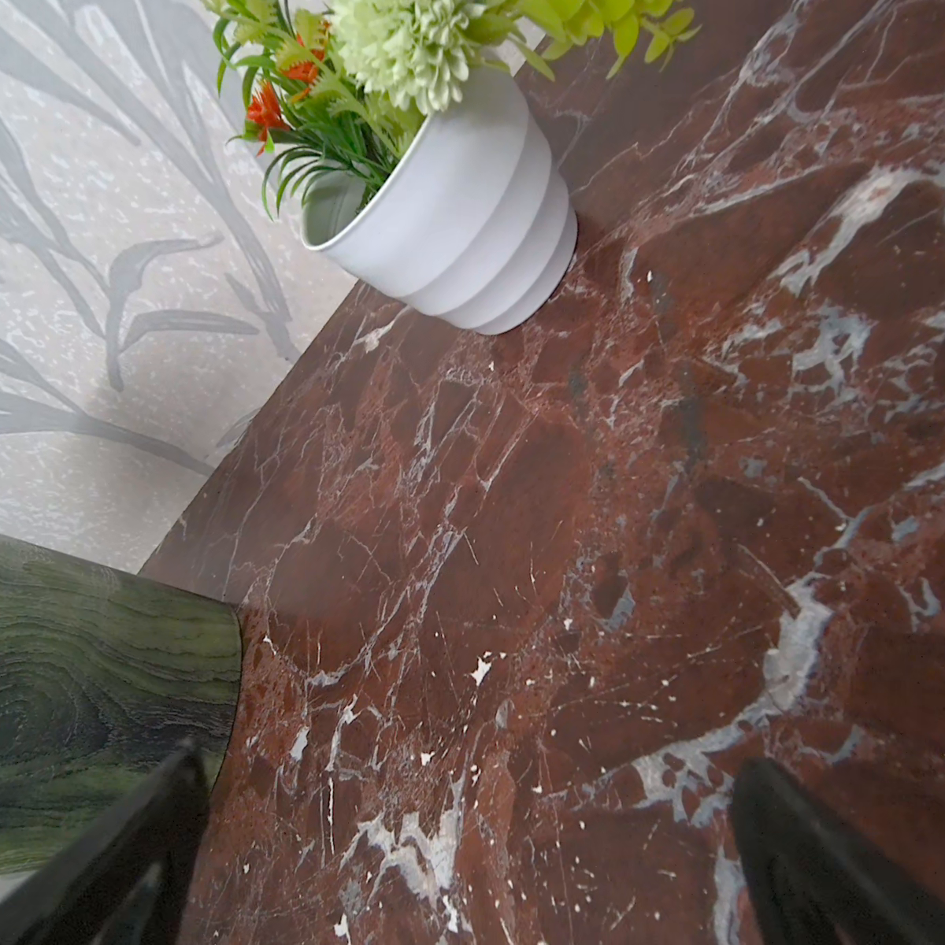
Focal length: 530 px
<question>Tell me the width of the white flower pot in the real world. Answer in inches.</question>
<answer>4.3</answer>
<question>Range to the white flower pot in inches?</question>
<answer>9.9</answer>
